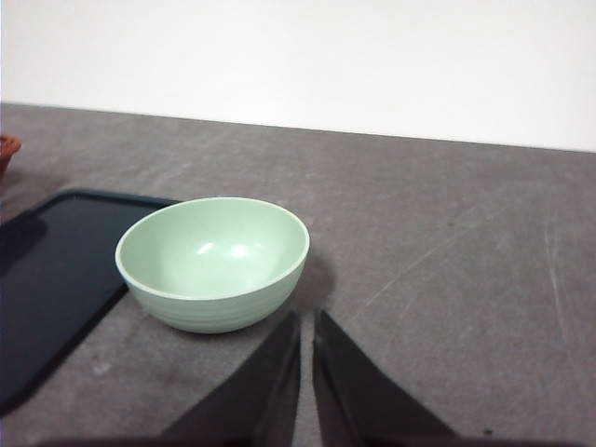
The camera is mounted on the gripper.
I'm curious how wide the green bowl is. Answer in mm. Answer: 123 millimetres
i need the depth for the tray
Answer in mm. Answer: 345 millimetres
